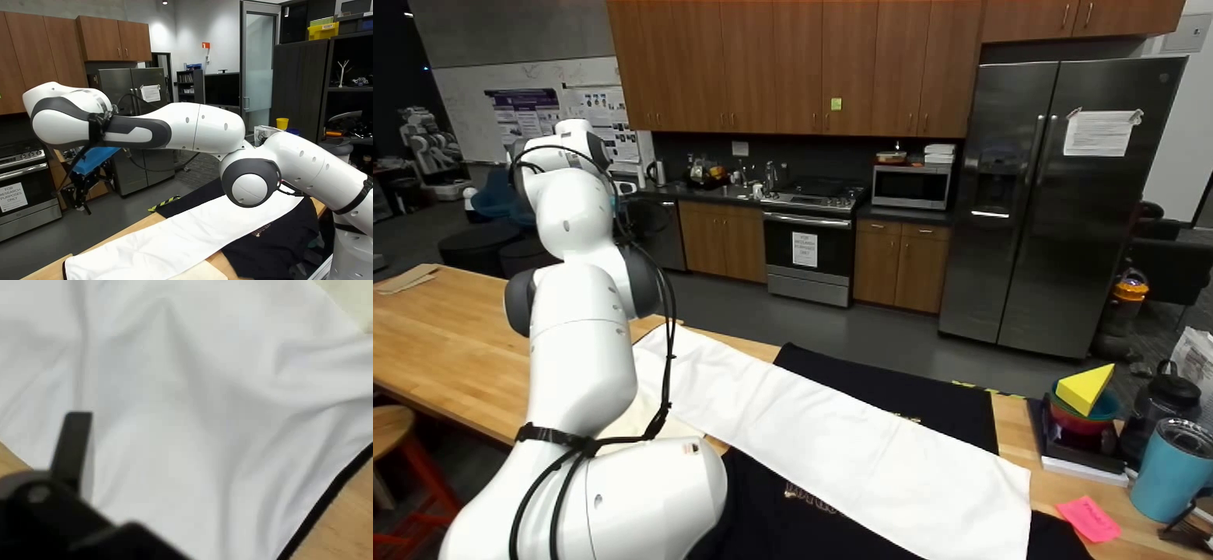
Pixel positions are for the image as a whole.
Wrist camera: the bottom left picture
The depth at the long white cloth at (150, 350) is 0.492 meters.
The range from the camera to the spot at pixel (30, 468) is 0.554 meters.
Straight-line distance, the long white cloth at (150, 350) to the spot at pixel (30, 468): 0.169 meters.
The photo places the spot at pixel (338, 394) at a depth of 0.471 meters.
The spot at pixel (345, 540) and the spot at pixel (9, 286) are 0.363 meters apart.
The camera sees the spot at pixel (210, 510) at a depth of 0.532 meters.
